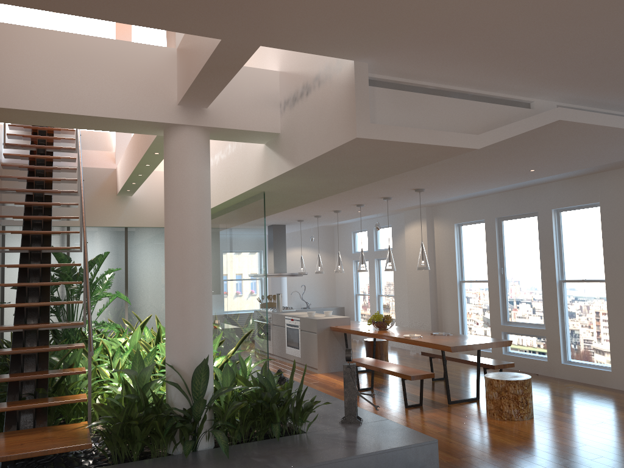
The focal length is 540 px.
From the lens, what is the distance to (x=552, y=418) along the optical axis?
543 cm

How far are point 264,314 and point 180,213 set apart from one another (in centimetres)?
144

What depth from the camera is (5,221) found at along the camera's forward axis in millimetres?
6989

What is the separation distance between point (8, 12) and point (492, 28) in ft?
27.7

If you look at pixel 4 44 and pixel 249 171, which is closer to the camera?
pixel 4 44

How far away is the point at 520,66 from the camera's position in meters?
3.20

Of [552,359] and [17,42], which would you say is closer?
[17,42]

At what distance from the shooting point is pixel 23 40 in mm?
3348

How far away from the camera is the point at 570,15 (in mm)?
2573

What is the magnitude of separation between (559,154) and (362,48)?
2.78m

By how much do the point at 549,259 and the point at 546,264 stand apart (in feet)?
0.31

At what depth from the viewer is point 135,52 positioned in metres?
3.64

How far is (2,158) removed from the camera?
7.08 meters

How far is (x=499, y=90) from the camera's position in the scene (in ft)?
11.9

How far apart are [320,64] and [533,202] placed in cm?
547

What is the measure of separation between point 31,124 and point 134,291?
440 centimetres

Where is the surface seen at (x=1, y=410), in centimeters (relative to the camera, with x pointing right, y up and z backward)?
(-207, -117, -360)

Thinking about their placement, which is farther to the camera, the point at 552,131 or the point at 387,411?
the point at 387,411

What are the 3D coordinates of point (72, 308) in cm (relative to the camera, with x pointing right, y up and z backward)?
(-273, -84, -616)

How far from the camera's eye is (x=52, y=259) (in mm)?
7266

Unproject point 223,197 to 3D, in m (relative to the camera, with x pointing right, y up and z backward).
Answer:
(-0.89, 0.37, -5.43)

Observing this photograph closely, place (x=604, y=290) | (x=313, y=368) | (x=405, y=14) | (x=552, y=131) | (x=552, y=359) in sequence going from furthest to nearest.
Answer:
(x=313, y=368) > (x=552, y=359) > (x=604, y=290) > (x=552, y=131) > (x=405, y=14)

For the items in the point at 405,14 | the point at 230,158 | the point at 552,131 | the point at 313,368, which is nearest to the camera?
the point at 405,14
